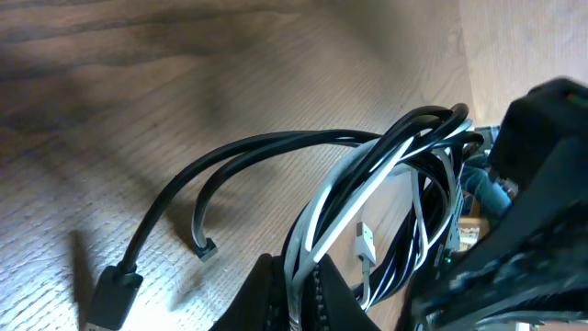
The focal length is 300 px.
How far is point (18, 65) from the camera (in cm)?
11.4
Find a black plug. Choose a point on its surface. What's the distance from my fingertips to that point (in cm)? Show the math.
Where the fingertips would meet: at (293, 271), depth: about 9.5 cm
Black plug: at (117, 288), depth: about 12.0 cm
Ahead = object depth - fingertip depth = 12.0 - 9.5 = 2.5 cm
Right of the fingertips: about -7.2 cm
Down from the fingertips: about 1.6 cm
Straight-line distance = sqrt(ahead^2 + right^2 + down^2) = sqrt(2.5^2 + (-7.2)^2 + 1.6^2) = 7.8 cm
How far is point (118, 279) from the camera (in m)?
0.120
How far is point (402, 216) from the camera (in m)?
0.409
